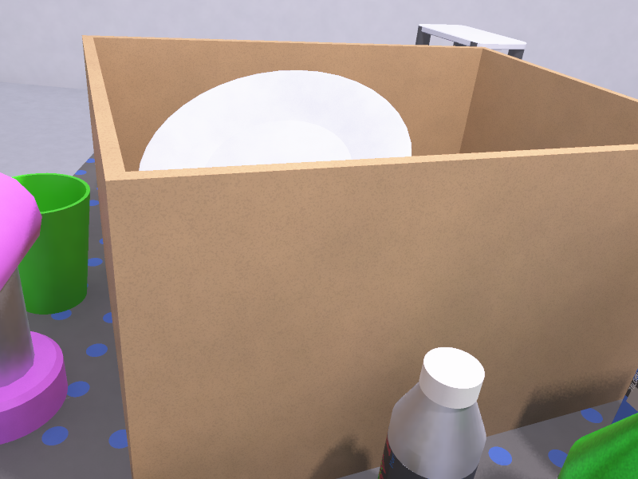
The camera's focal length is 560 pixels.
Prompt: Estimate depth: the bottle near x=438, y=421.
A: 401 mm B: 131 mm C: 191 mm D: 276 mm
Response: D

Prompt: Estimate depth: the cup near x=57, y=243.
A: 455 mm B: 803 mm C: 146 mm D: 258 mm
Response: A

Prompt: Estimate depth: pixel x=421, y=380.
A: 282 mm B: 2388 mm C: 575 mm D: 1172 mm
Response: A

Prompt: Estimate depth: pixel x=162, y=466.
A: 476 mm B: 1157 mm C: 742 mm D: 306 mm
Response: D

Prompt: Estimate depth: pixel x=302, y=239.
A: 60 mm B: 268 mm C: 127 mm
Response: B

